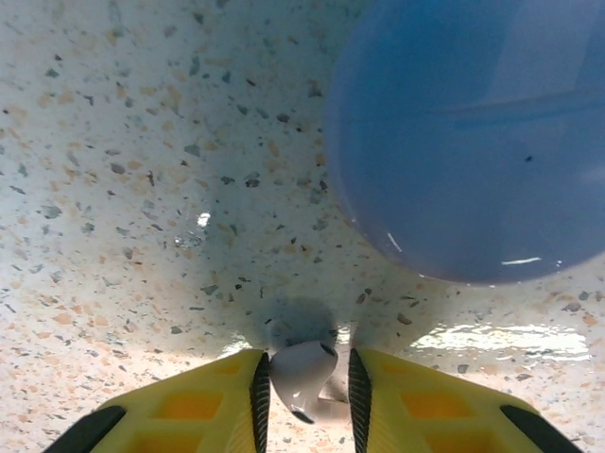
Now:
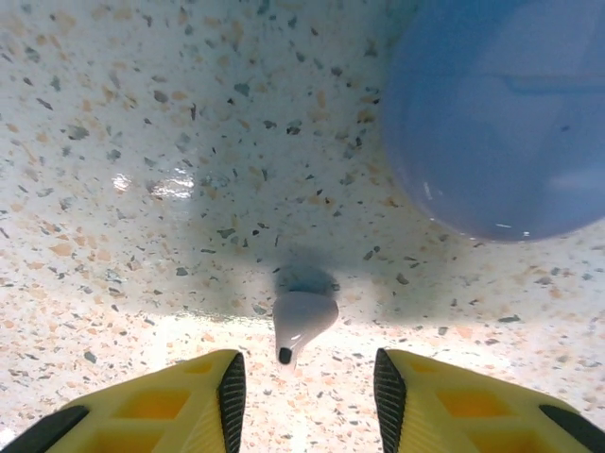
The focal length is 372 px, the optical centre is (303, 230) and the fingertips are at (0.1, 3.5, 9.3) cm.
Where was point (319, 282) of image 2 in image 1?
[314, 329]
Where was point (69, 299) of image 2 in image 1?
[80, 363]
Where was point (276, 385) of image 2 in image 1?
[294, 433]
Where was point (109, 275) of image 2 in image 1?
[110, 338]
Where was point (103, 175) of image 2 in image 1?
[83, 247]
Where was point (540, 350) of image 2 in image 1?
[584, 383]
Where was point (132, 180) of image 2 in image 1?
[110, 249]
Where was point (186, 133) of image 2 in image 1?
[149, 199]
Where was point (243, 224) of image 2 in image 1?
[224, 279]
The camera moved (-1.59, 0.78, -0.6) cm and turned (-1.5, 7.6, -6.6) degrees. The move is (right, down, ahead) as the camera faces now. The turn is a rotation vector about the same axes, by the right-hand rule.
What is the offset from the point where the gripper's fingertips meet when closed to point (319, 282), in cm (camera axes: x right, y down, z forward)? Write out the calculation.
In image 1: (314, 329)
Lens distortion: small
Without the rotation = (314, 329) rotated by (1.5, -7.6, 6.6) degrees = (254, 317)
Parallax in x = 254 − 319 = -65 px
Pixels from centre = 254 − 303 = -49 px
Depth = (focal length × move right − pixels from centre × move ahead) ÷ parallax = (372 × (-1.59) − (-49) × (-0.6)) ÷ (-65) = (-591.48 − 29.4) ÷ (-65) = -620.88 ÷ (-65) = 9.6 cm
Right of the camera = (x − centre x) × depth ÷ focal length = (319 − 303) × 9.6 ÷ 372 = 0.4 cm
Down from the camera = (y − centre y) × depth ÷ focal length = (282 − 230) × 9.6 ÷ 372 = 1.3 cm
From the fingertips = (right, down, depth) − fingertips = (0.4, 1.3, 9.6) − (0.1, 3.5, 9.3) = (0.3, -2.2, 0.3) cm
Between the fingers? maybe
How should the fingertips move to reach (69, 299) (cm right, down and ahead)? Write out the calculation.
In image 1: (80, 363)
Lens distortion: small
Without the rotation = (80, 363) rotated by (1.5, -7.6, 6.6) degrees = (-6, 333)
Parallax in x = -6 − 69 = -75 px
Pixels from centre = -6 − 303 = -309 px
Depth = (focal length × move right − pixels from centre × move ahead) ÷ parallax = (372 × (-1.59) − (-309) × (-0.6)) ÷ (-75) = (-591.48 − 185.4) ÷ (-75) = -776.88 ÷ (-75) = 10.4 cm
Right of the camera ≈ -6.7 cm
Down from the camera ≈ 2.0 cm
From the fingertips = (right, down, depth) − fingertips = (-6.7, 2.0, 10.4) − (0.1, 3.5, 9.3) = (-6.8, -1.5, 1.1) cm
Between the fingers? no
